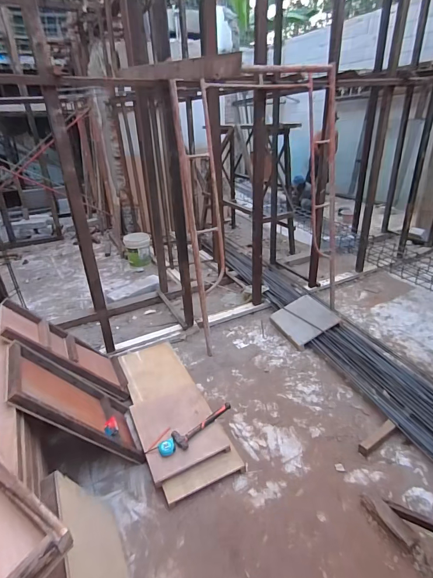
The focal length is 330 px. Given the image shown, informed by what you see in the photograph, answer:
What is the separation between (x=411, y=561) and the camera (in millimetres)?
1313

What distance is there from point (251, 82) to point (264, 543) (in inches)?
105.12

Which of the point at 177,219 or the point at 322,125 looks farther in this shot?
the point at 322,125

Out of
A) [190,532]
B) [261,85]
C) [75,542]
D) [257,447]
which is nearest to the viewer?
[75,542]

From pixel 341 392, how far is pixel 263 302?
1063 mm

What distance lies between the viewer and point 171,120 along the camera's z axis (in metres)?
1.890

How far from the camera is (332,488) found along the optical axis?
1552 millimetres

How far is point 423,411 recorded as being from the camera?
186.7 cm

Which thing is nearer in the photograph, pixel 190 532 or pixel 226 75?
pixel 226 75

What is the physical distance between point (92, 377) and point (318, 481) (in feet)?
4.343

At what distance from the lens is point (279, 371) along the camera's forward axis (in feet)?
7.424

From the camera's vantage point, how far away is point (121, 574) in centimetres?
121.1

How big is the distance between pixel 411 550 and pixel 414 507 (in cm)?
21.5

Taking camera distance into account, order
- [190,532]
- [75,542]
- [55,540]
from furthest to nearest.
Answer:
[190,532]
[75,542]
[55,540]

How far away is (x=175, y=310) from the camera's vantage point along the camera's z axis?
9.500ft

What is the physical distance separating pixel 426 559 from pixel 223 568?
32.52 inches

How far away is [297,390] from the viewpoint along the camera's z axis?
2116 mm

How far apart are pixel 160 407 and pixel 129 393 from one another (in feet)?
0.861

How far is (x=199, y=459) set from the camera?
5.402 feet

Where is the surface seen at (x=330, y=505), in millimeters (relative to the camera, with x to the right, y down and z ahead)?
(520, 985, 1490)

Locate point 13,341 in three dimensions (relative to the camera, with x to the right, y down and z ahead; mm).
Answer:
(-953, 248, 1536)

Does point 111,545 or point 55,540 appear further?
point 111,545

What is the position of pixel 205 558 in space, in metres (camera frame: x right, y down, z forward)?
(-0.045, 1.123, 1.363)
